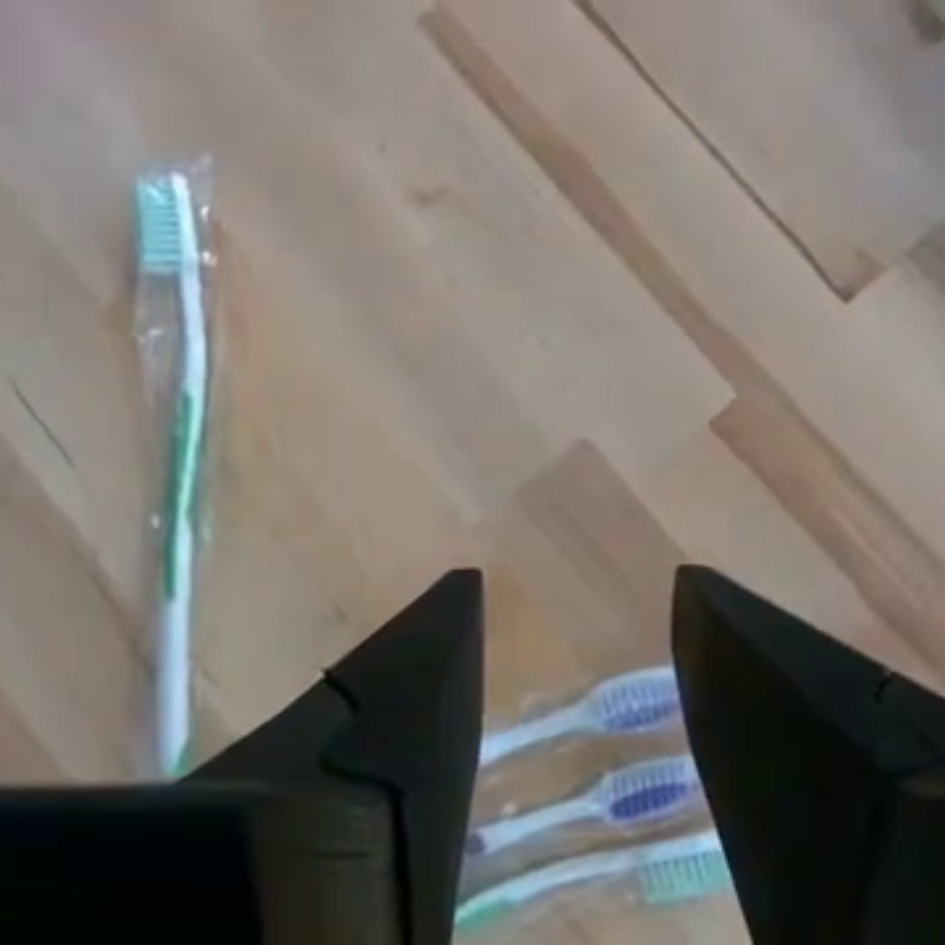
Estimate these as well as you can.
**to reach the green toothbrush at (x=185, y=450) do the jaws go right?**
No.

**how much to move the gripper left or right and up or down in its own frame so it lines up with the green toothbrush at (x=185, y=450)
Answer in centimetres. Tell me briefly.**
Move 10.8 centimeters to the left and 2.8 centimeters down.

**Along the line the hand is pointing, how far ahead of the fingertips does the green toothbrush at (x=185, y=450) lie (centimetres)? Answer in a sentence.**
Depth-wise, along the approach, the green toothbrush at (x=185, y=450) lies in front of the fingers by 14.2 centimeters.

